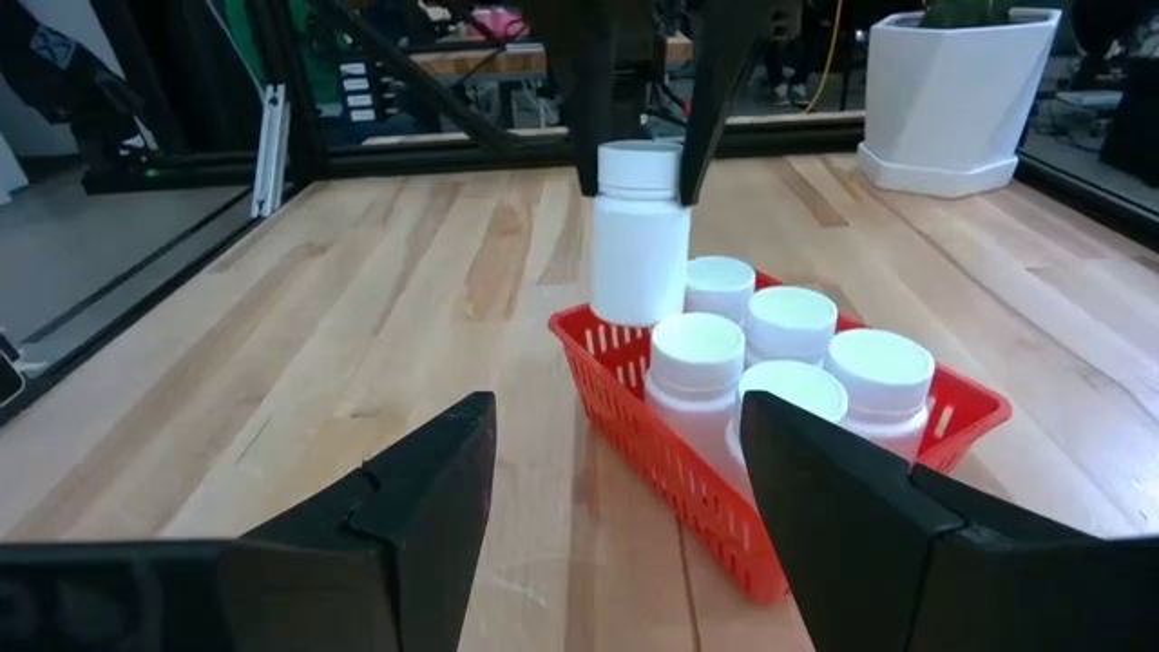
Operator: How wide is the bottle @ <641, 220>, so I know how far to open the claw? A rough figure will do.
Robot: 4 centimetres
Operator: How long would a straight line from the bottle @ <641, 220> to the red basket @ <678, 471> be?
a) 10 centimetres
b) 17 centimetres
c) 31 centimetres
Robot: a) 10 centimetres
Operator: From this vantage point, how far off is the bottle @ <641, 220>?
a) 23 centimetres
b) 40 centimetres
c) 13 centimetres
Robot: a) 23 centimetres
